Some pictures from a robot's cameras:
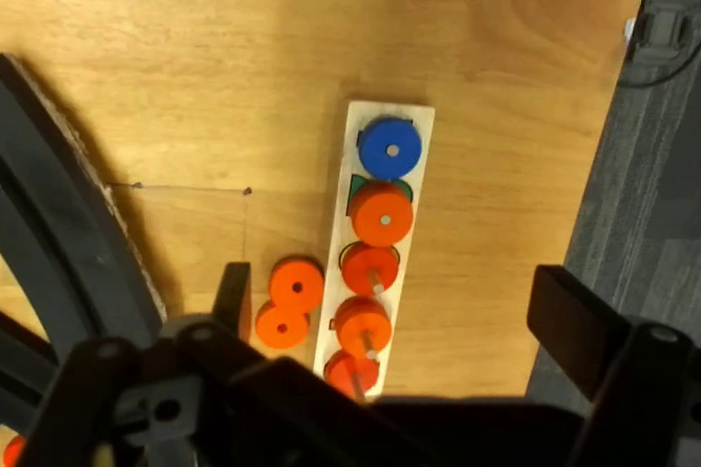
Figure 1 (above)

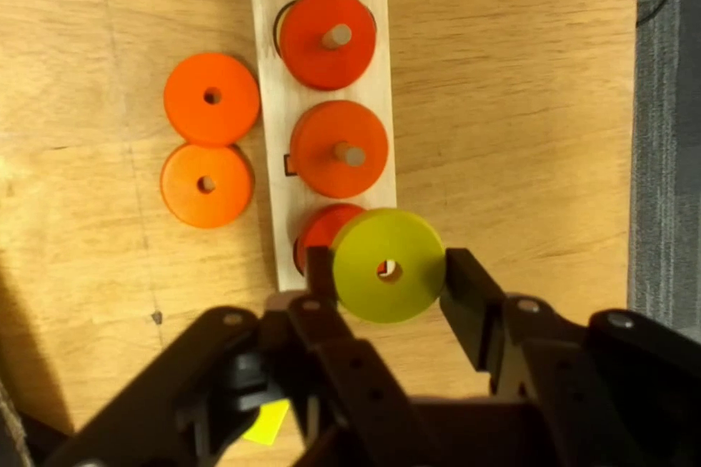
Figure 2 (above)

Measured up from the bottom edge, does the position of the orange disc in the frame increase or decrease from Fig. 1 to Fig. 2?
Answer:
Increase.
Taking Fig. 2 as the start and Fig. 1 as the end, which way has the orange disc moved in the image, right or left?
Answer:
Right.
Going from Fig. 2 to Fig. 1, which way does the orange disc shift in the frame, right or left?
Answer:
Right.
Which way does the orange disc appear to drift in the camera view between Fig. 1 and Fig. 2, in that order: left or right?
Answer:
Left.
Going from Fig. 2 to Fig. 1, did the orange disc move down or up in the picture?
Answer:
Down.
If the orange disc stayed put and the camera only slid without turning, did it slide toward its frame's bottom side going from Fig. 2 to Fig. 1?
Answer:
No.
